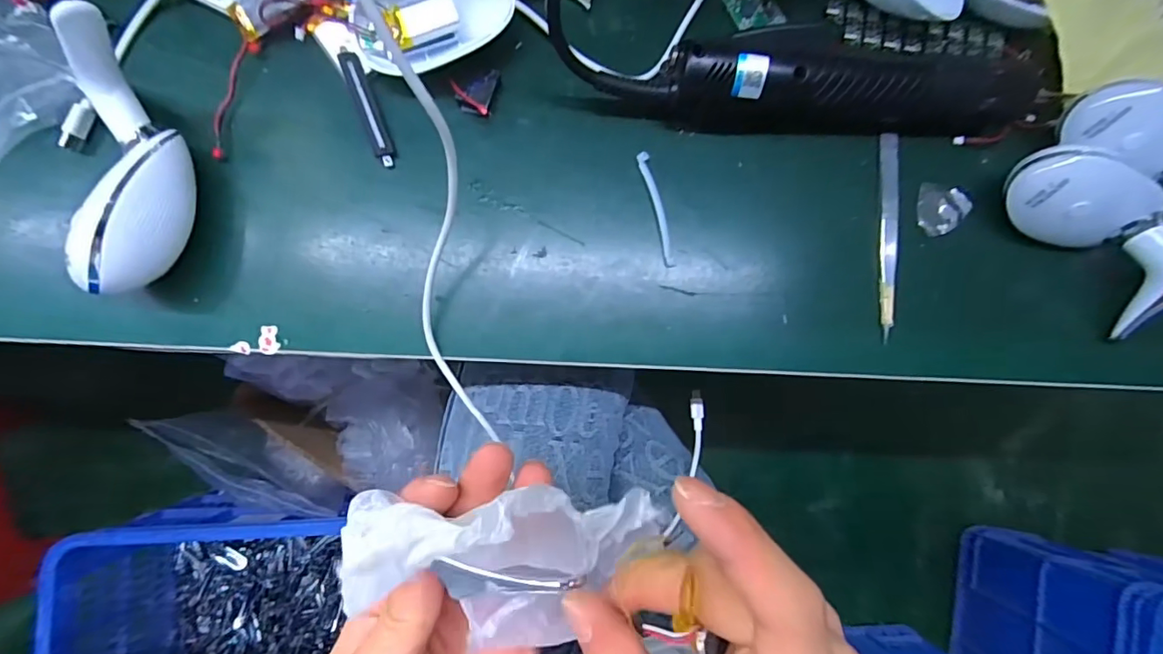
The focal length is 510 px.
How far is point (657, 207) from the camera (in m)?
0.284
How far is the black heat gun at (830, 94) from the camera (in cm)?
28.0
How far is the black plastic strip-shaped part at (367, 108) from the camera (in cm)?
27.4
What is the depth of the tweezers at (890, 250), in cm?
29.4
